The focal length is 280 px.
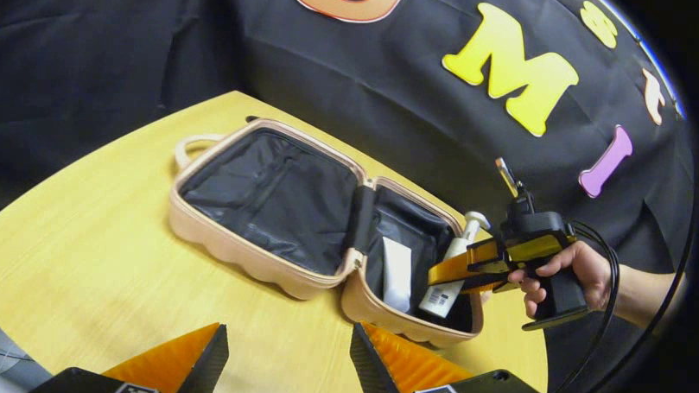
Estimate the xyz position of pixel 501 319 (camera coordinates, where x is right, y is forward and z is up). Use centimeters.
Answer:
(35.8, 48.9, -29.5)

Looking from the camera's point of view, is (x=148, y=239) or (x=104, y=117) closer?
(x=148, y=239)

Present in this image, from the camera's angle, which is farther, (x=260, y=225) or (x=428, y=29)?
(x=428, y=29)

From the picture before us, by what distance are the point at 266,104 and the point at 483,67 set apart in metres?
0.56

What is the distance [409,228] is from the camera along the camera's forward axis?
0.54 metres

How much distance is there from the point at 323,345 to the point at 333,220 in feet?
0.58

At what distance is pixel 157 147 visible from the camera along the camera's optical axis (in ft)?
1.06

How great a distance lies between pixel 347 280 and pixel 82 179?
0.36 metres

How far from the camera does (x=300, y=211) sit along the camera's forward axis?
338 mm

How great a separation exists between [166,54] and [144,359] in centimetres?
72.3

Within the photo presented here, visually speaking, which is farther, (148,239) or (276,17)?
(276,17)

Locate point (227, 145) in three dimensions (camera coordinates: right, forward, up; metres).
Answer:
(-0.156, 0.327, 0.078)

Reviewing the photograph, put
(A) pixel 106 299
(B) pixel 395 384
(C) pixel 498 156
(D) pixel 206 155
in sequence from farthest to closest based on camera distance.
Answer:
1. (C) pixel 498 156
2. (D) pixel 206 155
3. (A) pixel 106 299
4. (B) pixel 395 384

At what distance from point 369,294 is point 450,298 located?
133 mm

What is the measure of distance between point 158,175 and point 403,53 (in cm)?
58.1

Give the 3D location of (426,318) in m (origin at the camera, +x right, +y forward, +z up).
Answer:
(0.116, 0.343, -0.190)

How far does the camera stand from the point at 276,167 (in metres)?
0.38

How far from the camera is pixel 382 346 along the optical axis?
0.11 metres

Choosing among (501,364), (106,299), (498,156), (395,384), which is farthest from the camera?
(498,156)

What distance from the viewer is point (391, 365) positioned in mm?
92

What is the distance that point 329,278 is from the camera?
0.27 metres

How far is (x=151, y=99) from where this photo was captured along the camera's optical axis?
20.64 inches

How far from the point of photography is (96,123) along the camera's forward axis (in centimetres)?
41.8
